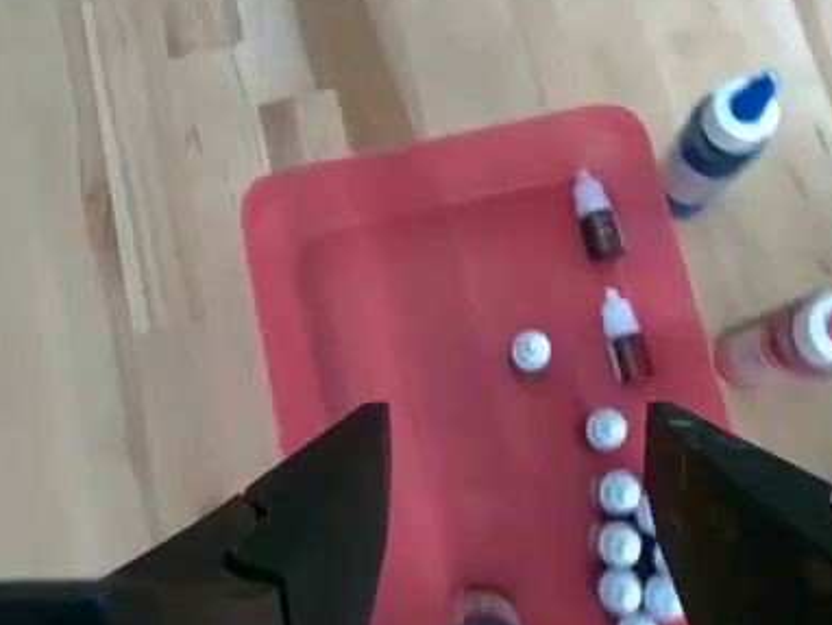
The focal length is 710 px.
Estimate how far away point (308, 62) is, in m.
0.398
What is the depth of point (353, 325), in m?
0.369
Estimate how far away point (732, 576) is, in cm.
7.8
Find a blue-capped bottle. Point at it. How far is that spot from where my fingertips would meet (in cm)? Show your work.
Where the fingertips would meet: at (528, 430), depth ≈ 10.9 cm
Blue-capped bottle: at (735, 120), depth ≈ 28.9 cm
Forward = object depth - fingertip depth = 28.9 - 10.9 = 18.0 cm
Right of the fingertips ≈ 10.2 cm
Down from the fingertips ≈ -9.6 cm
Straight-line distance = √(forward² + right² + down²) = √(18.0² + 10.2² + (-9.6)²) = 22.8 cm
